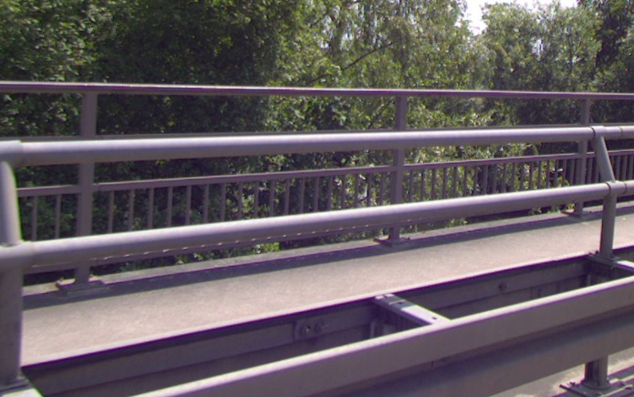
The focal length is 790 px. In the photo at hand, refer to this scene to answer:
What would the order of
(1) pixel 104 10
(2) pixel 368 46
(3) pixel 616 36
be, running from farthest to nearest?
(3) pixel 616 36 > (2) pixel 368 46 > (1) pixel 104 10

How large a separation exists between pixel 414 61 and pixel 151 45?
5792mm

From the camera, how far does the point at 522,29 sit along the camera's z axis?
40.5 m

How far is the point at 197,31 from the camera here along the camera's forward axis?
10.5 m

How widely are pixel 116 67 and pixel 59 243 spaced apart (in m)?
2.13

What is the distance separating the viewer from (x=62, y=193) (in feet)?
30.6

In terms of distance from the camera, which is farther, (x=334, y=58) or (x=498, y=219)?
(x=334, y=58)

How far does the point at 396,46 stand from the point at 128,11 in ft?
17.7

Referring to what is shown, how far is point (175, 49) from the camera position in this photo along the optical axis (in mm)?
10537

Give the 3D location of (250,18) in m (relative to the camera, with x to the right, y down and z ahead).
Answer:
(-0.87, -2.30, 10.50)

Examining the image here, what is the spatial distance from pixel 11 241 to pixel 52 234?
56cm

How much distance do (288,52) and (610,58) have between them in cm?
3683

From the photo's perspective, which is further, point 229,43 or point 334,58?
point 334,58

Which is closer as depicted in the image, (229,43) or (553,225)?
(229,43)

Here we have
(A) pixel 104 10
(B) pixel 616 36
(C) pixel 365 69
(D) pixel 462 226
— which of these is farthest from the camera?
(B) pixel 616 36

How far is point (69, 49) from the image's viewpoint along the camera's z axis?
9684mm

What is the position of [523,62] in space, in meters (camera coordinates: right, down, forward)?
(10.16, -6.35, 37.64)

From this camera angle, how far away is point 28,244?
30.5 ft

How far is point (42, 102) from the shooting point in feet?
31.2

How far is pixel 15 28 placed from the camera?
8705 mm

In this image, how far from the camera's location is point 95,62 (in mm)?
9365

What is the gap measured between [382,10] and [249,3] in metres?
4.86

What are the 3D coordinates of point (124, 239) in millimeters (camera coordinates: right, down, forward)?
(-2286, 440, 9943)
